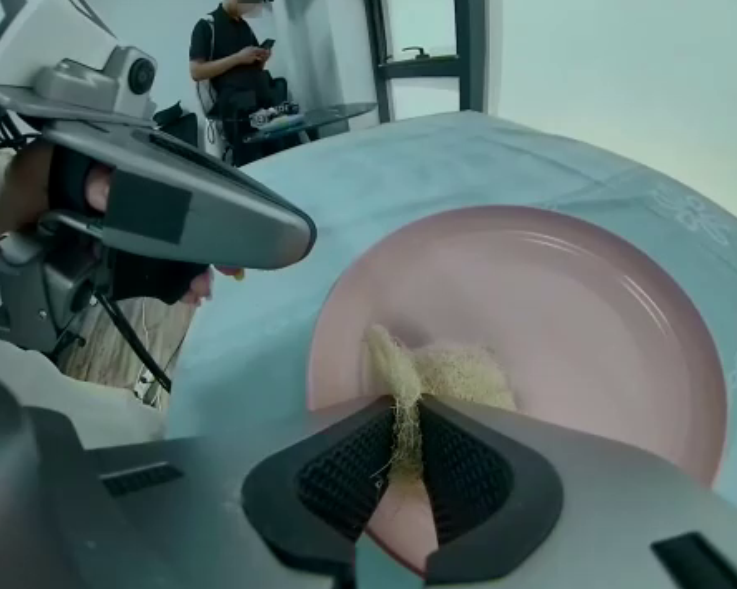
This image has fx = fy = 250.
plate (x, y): (591, 309)
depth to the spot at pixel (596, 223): 7.9 inches
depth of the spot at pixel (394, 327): 6.7 inches
